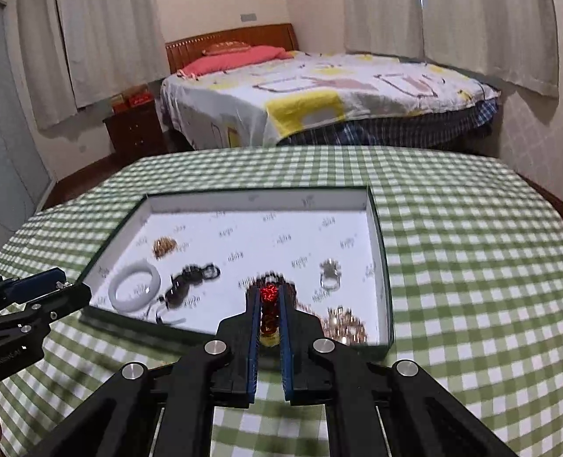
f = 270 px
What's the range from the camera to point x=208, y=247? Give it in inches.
Looks like 12.4 in.
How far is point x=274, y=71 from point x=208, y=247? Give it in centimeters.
roughly 121.6 cm
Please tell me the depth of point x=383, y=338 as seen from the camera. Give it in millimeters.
It's 187 mm away.
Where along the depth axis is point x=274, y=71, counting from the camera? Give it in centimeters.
120.7 cm from the camera.
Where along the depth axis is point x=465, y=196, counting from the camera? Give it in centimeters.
Close to 33.9 cm.
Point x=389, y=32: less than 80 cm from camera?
Nope.
